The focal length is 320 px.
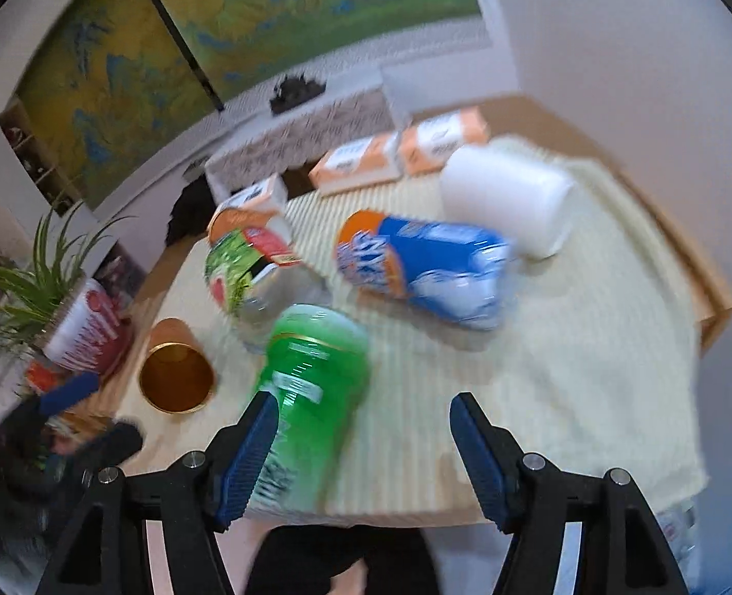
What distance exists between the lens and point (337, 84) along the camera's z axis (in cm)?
111.6

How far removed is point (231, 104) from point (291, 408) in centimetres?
182.8

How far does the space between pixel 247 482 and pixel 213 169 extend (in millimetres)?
1227

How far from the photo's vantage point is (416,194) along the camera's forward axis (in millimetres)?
352

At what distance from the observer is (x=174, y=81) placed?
1.225 metres

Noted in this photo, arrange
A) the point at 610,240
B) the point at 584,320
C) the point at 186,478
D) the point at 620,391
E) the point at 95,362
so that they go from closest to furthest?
the point at 186,478
the point at 620,391
the point at 584,320
the point at 610,240
the point at 95,362

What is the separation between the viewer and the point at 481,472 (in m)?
0.073

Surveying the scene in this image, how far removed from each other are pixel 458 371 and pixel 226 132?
1871 mm

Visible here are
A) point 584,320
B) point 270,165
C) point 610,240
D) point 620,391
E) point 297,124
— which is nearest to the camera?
point 620,391

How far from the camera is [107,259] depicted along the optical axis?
1.943m

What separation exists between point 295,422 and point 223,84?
72.52 inches

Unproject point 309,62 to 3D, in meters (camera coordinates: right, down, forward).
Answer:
(-0.281, -1.208, 1.277)

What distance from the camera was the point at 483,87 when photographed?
1340mm

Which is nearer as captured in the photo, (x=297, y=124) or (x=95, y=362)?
(x=95, y=362)

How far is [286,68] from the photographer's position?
129.2 centimetres

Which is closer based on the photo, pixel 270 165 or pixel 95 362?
pixel 95 362

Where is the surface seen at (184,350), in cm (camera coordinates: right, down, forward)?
(-16.9, 4.8, 25.8)

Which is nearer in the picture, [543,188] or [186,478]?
[186,478]

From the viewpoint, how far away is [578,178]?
0.303 metres

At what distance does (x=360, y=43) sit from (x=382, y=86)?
0.711m

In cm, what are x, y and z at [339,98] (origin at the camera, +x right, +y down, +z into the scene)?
(-8.2, -63.7, 87.0)

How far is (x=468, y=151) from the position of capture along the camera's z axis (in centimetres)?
22.8

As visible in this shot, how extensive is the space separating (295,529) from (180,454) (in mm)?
273
